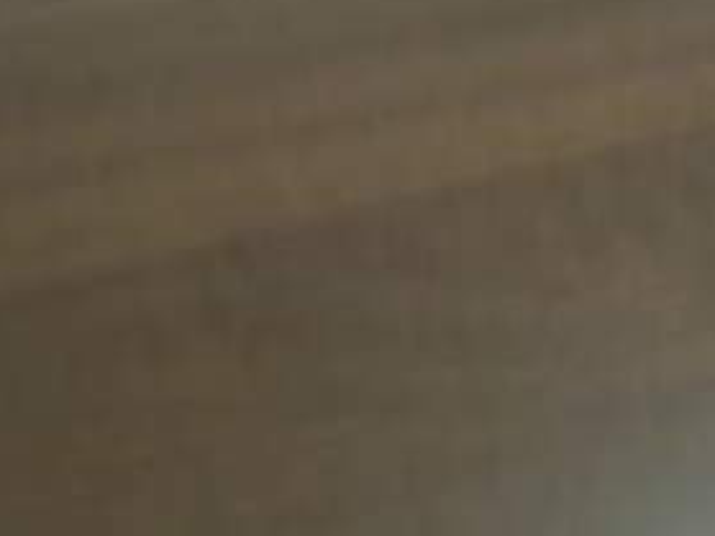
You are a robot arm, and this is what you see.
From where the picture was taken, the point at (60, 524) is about 30.4 centimetres away.
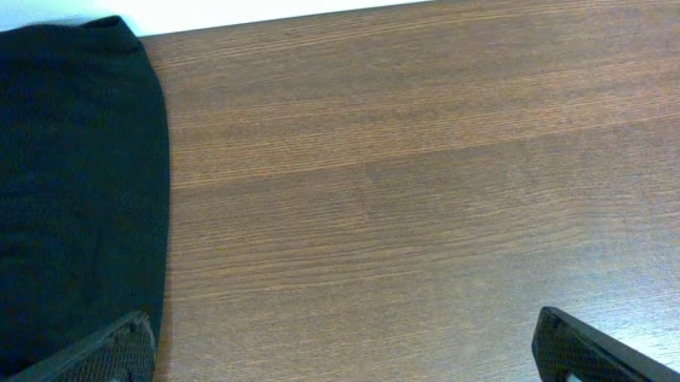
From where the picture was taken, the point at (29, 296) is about 33.1 centimetres away.
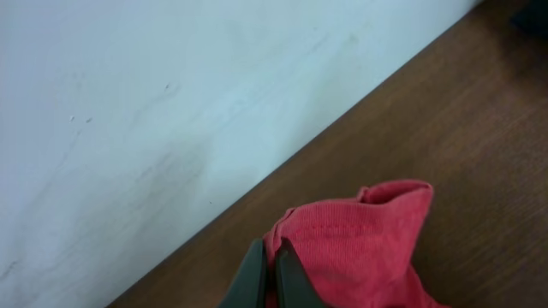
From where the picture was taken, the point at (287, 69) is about 29.7 centimetres away.
